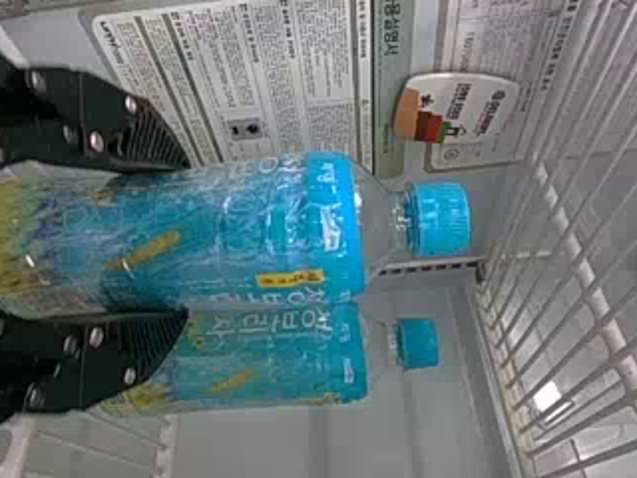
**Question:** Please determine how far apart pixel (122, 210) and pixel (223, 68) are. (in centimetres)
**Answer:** 12.2

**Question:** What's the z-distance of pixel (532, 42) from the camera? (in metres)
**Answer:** 0.227

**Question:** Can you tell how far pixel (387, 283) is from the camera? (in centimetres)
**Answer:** 42.1

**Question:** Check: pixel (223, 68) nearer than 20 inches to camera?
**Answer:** yes

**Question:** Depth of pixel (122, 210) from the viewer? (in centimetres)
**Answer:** 14.8

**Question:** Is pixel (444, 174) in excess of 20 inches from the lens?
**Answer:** no

